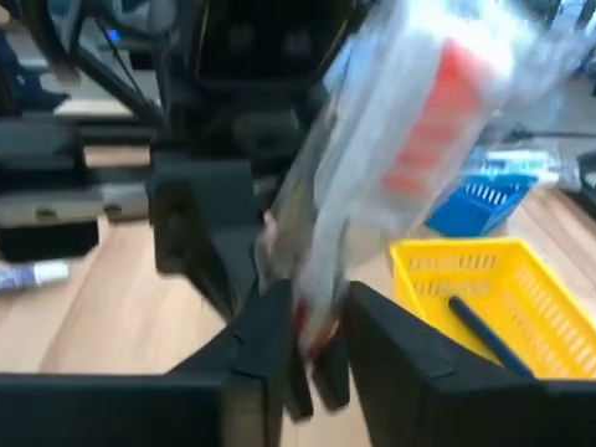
In my own camera frame, to point at the wrapper seen at x=391, y=162 I have to go up.
To center on the wrapper seen at x=391, y=162, the arm must translate right.
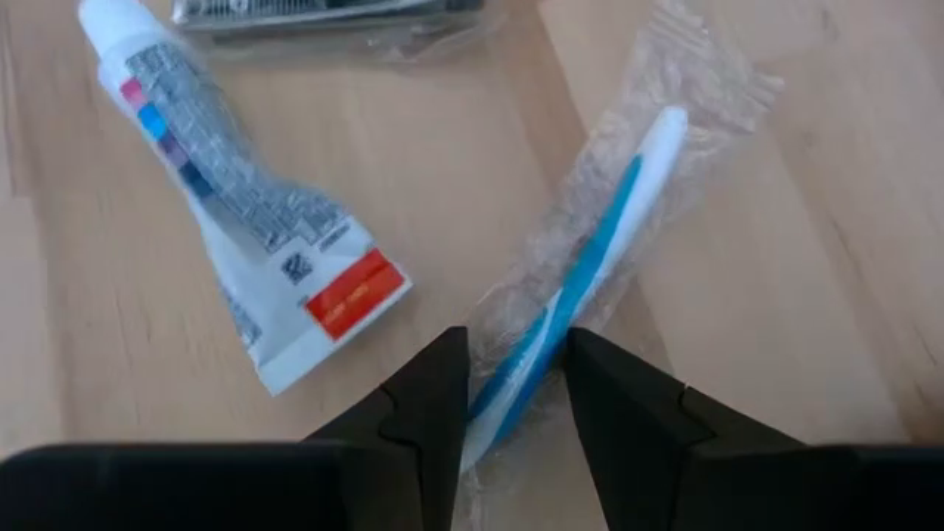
In my own camera frame, to point at the wrapped blue toothbrush seen at x=583, y=295 I have to go up.
To center on the small toothpaste tube seen at x=236, y=221, the arm must translate left.
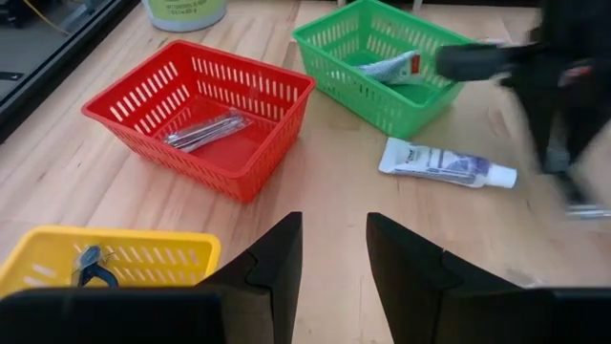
In my own camera frame, to point at the red-marked tube seen at x=391, y=67 I have to go up.
To center on the white toothpaste tube seen at x=444, y=162, the arm must translate right.
